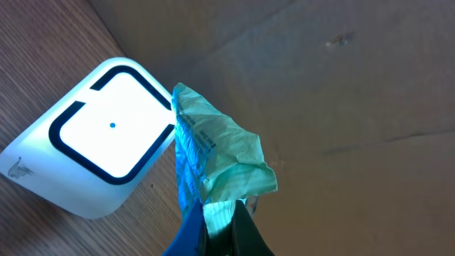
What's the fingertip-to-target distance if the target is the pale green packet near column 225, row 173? Close to 25 millimeters.
